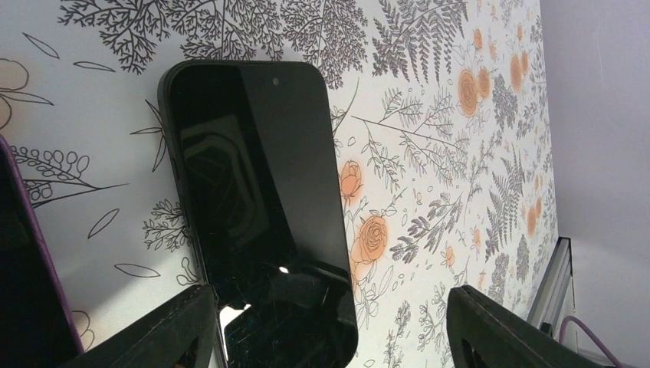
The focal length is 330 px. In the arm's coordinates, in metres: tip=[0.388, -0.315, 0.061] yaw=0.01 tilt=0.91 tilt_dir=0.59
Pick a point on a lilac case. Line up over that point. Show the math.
Lilac case: pixel (5, 147)
Where the gripper would land: (249, 275)
Gap right in the picture: about -0.067 m
Gap up in the picture: about 0.044 m
Picture right, in the arm's axes = (cos(yaw), sin(yaw)) = (cos(0.01), sin(0.01)) = (1.000, 0.010)
Picture up, in the arm's axes = (-sin(yaw), cos(yaw)) = (-0.010, 1.000)
Move = gap right * picture right + gap up * picture up = -0.067 * (1.000, 0.010) + 0.044 * (-0.010, 1.000) = (-0.067, 0.043) m
Goal = tip + move = (0.388, -0.315) + (-0.067, 0.043) = (0.321, -0.272) m
Distance to move = sqrt((-0.067)^2 + 0.043^2) = 0.080 m
Lined up already (within 0.02 m)? 0.080 >= 0.02, so no
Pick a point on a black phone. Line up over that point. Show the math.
Black phone: pixel (244, 110)
Where the gripper would land: (249, 275)
Gap right in the picture: about -0.002 m
Gap up in the picture: about 0.062 m
Picture right, in the arm's axes = (cos(yaw), sin(yaw)) = (cos(0.01), sin(0.01)) = (1.000, 0.010)
Picture up, in the arm's axes = (-sin(yaw), cos(yaw)) = (-0.010, 1.000)
Move = gap right * picture right + gap up * picture up = -0.002 * (1.000, 0.010) + 0.062 * (-0.010, 1.000) = (-0.003, 0.062) m
Goal = tip + move = (0.388, -0.315) + (-0.003, 0.062) = (0.385, -0.253) m
Distance to move = sqrt((-0.003)^2 + 0.062^2) = 0.062 m
Lined up already (within 0.02 m)? 0.062 >= 0.02, so no
